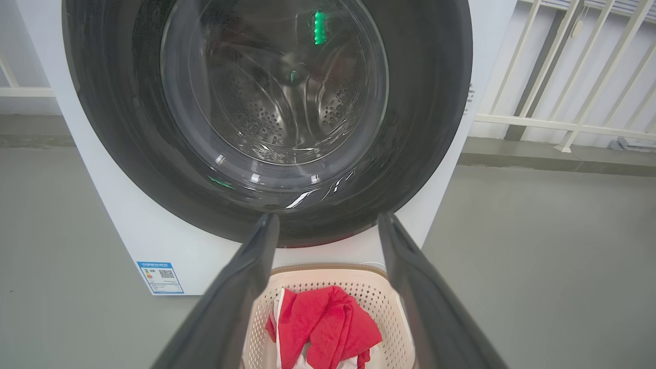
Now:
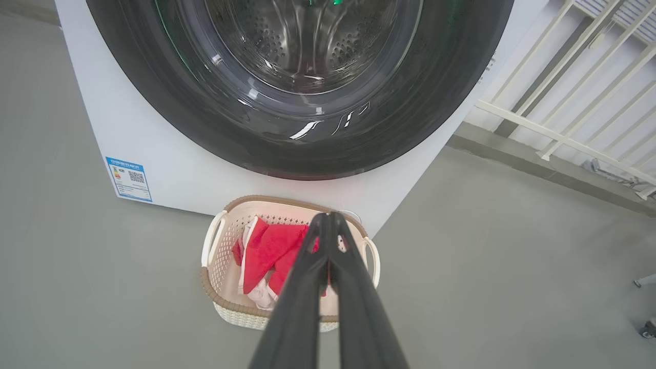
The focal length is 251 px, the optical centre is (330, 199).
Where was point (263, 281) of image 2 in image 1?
[301, 357]
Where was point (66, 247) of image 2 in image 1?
[110, 355]
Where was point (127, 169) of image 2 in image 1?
[157, 268]
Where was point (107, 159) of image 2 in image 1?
[138, 263]
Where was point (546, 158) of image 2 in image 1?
[567, 150]
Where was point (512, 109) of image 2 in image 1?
[515, 114]
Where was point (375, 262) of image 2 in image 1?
hidden
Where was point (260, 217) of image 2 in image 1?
[287, 288]
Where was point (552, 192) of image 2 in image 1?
[587, 183]
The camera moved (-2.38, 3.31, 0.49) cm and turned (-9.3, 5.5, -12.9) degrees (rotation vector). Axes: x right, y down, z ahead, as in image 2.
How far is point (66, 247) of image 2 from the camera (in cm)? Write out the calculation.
In image 1: (110, 355)
Lens distortion: too large to triangulate
Depth by eye: about 47.4 cm
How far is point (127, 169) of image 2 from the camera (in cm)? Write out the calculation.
In image 1: (157, 268)
Lens distortion: too large to triangulate
Depth by eye: about 49.2 cm
